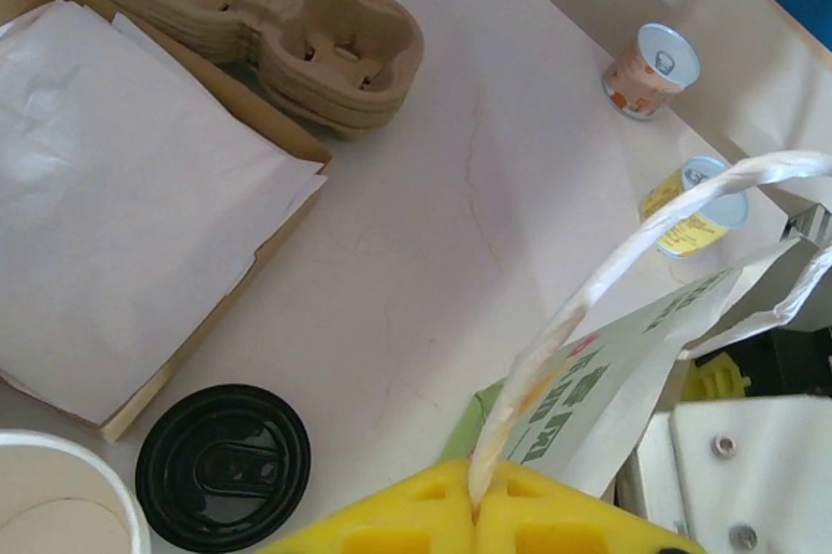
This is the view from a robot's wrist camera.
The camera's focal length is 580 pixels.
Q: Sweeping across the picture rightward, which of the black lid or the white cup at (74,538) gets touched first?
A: the white cup
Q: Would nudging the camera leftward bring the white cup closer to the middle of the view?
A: yes
